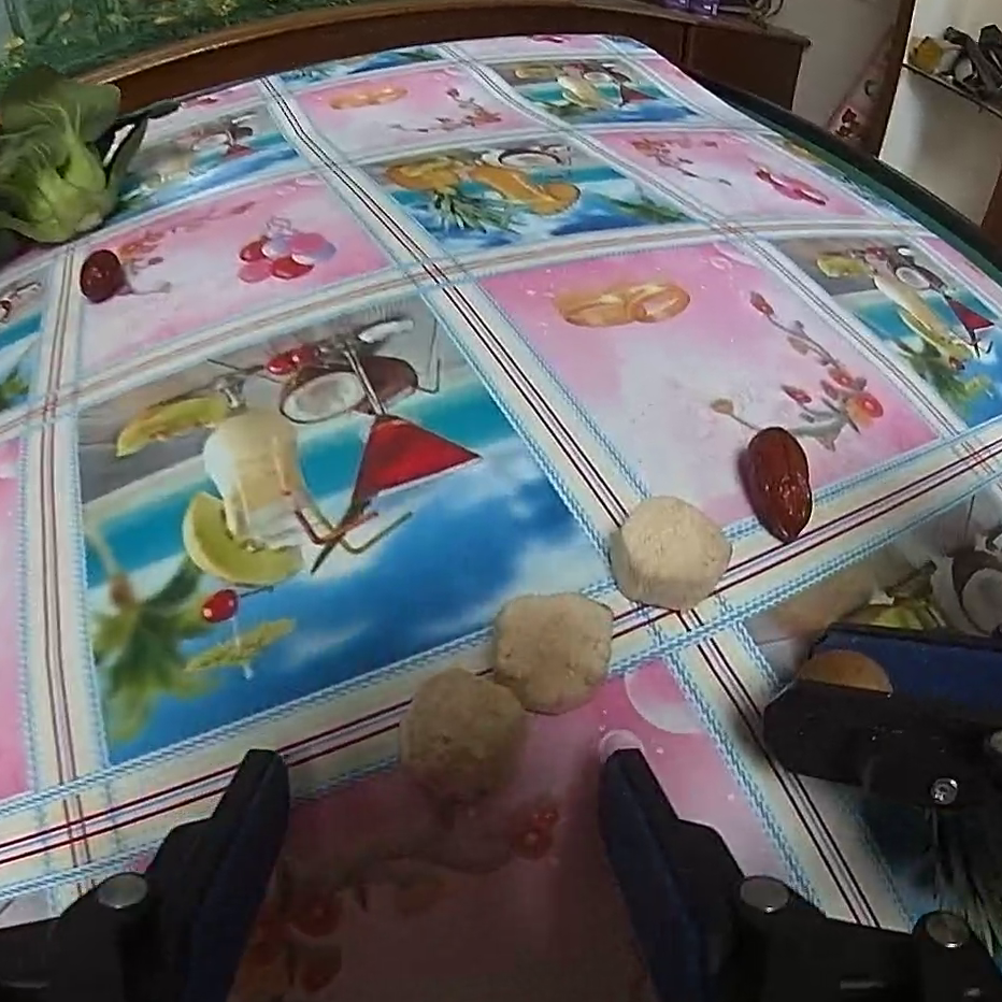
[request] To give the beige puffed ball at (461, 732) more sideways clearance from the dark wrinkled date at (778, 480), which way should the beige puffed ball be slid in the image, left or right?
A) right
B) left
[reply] B
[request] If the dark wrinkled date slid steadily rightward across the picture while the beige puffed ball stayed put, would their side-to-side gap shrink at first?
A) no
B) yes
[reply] A
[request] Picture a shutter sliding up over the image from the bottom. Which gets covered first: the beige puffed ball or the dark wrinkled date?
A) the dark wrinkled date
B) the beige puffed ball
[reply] B
